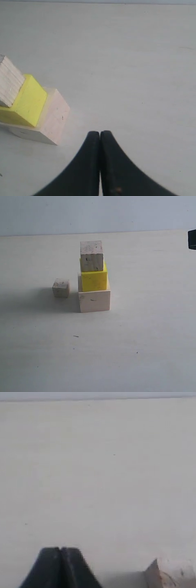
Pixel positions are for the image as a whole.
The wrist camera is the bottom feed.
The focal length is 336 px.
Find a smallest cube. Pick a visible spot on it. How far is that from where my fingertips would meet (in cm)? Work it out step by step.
Where the fingertips would meet: pixel (64, 572), depth ≈ 12.0 cm
Smallest cube: pixel (171, 580), depth ≈ 35.9 cm
Ahead = object depth - fingertip depth = 35.9 - 12.0 = 23.9 cm
Right of the fingertips ≈ 11.7 cm
Down from the fingertips ≈ 7.1 cm
Straight-line distance = √(ahead² + right² + down²) = √(23.9² + 11.7² + 7.1²) = 27.5 cm
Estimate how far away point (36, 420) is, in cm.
54.1
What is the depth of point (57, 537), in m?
0.418
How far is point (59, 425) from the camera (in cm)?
54.0
